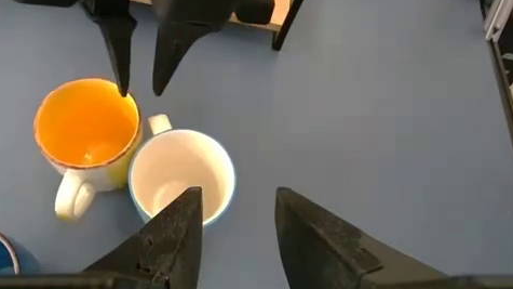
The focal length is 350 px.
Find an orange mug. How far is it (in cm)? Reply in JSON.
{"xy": [89, 130], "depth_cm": 34.1}
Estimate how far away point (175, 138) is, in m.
0.29
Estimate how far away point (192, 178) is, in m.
0.33
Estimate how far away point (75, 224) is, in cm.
34.7
